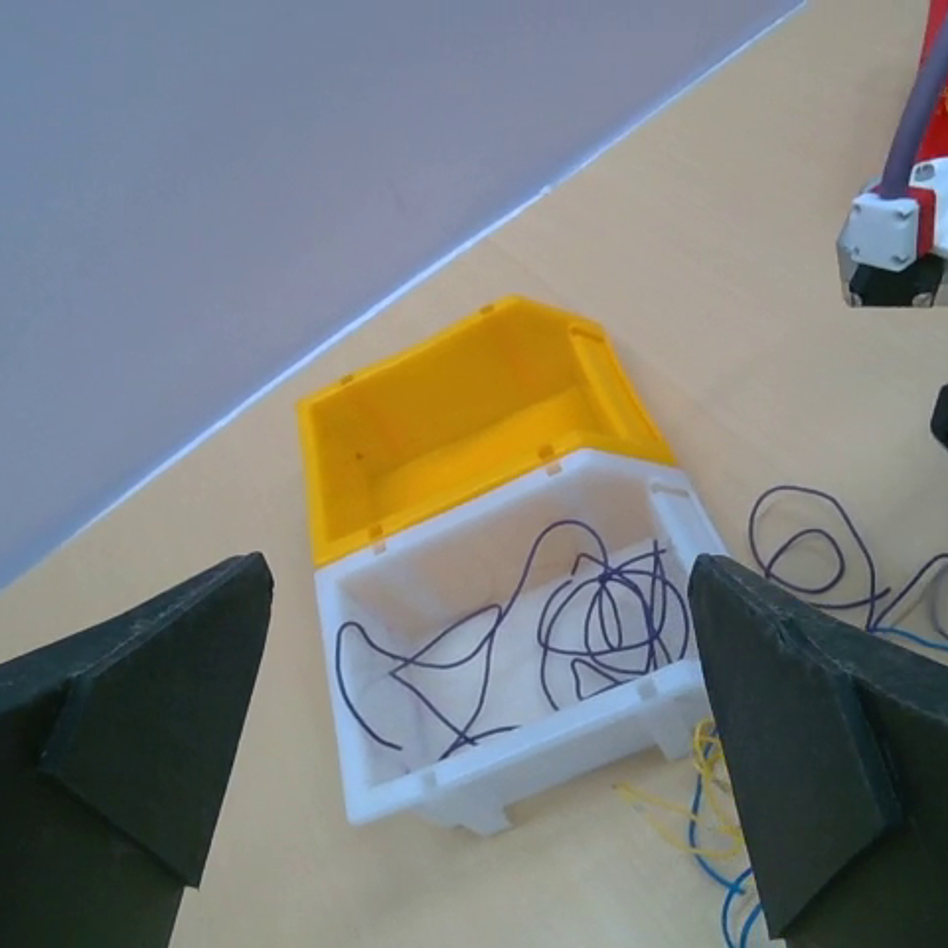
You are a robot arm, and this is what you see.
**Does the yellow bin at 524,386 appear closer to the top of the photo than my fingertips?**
Yes

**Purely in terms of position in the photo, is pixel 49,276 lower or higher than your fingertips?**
Higher

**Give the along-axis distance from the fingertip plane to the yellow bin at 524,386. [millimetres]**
About 260 mm

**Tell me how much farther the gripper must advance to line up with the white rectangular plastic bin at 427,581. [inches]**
About 4.8 in

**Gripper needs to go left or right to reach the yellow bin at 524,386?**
Right

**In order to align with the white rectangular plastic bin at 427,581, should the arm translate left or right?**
Left

